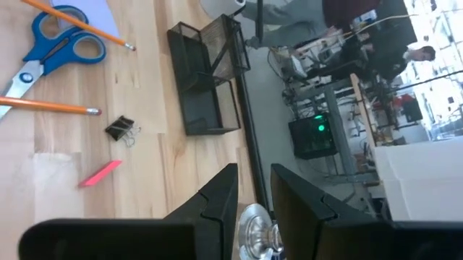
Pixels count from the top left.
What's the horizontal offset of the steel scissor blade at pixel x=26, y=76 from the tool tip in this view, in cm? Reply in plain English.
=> The off-center distance of the steel scissor blade at pixel x=26, y=76 from the gripper centerline is 23.0 centimetres left.
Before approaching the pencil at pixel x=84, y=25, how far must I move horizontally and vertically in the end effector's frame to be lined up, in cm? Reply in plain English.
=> The sideways and vertical offset from the gripper's axis to the pencil at pixel x=84, y=25 is 20.0 centimetres left and 7.8 centimetres up.
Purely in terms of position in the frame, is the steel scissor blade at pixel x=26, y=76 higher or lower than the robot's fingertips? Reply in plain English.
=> The steel scissor blade at pixel x=26, y=76 is higher in the frame.
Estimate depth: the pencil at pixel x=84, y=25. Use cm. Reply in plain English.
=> The pencil at pixel x=84, y=25 is at a depth of 29.6 centimetres.
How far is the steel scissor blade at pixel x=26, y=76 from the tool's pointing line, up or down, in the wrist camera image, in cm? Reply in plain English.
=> According to the wrist camera, the steel scissor blade at pixel x=26, y=76 sits relative to the claw's center line at 2.3 centimetres up.
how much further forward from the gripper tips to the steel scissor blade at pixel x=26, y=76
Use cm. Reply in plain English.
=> The steel scissor blade at pixel x=26, y=76 lies ahead of the gripper tips, along the gripper axis, by 15.5 centimetres.
